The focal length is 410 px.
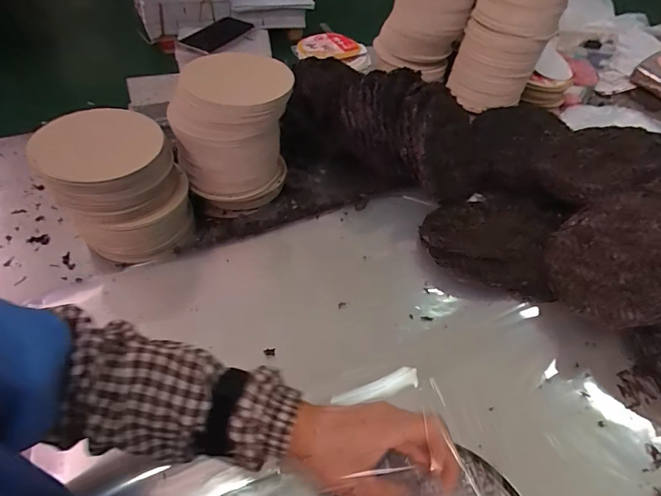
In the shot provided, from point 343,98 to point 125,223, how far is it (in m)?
0.412

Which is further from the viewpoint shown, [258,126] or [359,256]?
[359,256]

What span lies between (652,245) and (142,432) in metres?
0.632

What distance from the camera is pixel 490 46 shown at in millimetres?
797

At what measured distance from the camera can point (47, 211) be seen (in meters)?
0.647

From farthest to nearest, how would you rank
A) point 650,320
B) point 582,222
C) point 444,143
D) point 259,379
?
point 444,143 > point 582,222 > point 650,320 > point 259,379

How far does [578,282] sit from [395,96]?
398mm

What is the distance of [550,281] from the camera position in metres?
0.600

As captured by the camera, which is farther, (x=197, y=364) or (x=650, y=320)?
(x=650, y=320)

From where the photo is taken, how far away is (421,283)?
599 millimetres

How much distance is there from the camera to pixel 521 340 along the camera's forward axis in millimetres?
562

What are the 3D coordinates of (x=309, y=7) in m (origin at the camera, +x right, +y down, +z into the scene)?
(-0.123, -1.422, 2.429)

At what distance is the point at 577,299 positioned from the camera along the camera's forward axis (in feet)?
1.868

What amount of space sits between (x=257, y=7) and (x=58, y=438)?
244.2 centimetres

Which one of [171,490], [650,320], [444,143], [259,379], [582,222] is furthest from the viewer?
[444,143]

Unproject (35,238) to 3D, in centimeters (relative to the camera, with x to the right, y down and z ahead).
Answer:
(-44.0, -1.5, 61.2)

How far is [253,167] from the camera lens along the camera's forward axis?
1.969ft

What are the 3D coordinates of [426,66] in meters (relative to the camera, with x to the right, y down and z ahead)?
(0.208, -0.395, 0.893)

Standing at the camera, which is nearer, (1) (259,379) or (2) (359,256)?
(1) (259,379)

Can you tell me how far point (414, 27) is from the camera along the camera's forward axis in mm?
843

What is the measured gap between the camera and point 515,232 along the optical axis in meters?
0.661

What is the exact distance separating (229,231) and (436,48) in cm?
59.3

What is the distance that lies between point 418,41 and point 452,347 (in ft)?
2.135
